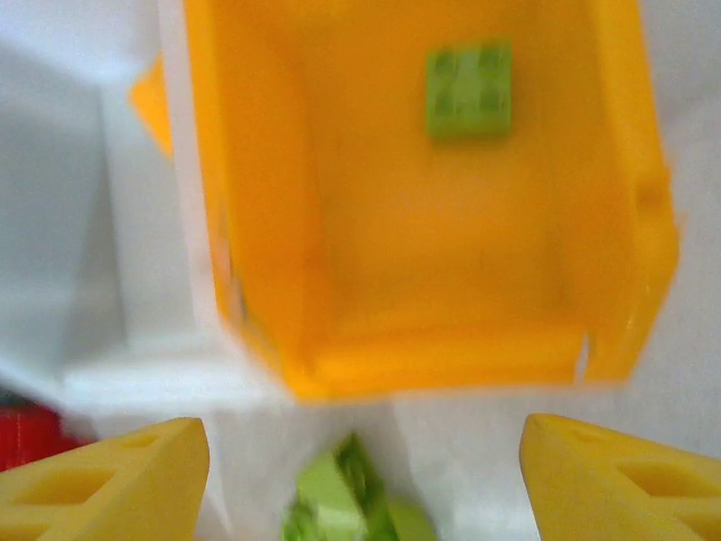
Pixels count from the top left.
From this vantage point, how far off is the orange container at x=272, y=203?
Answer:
approx. 15.7 centimetres
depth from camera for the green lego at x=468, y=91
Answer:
approx. 16.5 centimetres
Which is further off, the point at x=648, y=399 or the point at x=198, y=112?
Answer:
the point at x=648, y=399
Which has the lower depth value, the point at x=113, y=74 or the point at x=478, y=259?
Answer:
the point at x=478, y=259
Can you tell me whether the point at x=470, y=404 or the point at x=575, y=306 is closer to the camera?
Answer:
the point at x=575, y=306
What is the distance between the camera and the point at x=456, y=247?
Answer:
approx. 18.7 centimetres
